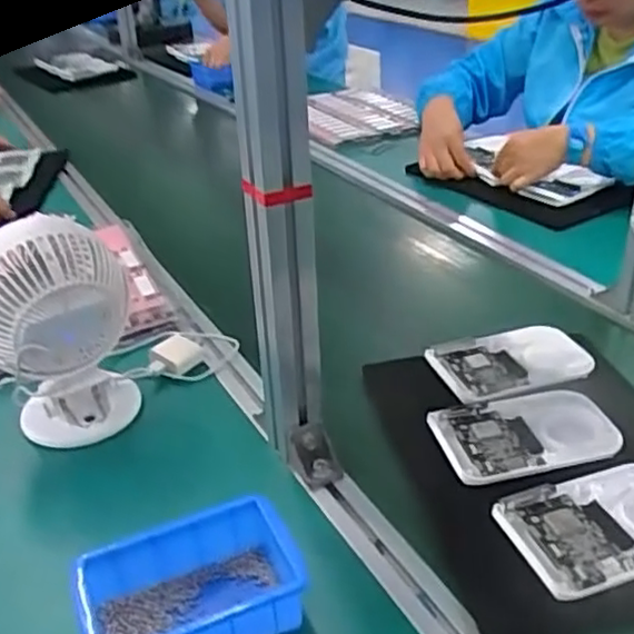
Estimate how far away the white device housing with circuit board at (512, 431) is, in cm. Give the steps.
Endpoints: (443, 452), (611, 421)
True span ≈ 15.4 cm
Span in pixels = √((611 - 443)² + (452 - 421)²) = 171 px
Focal length ≈ 750 px
Depth = focal length × true span / span in pixels = 750 × 15.4 / 171 = 67.5 cm
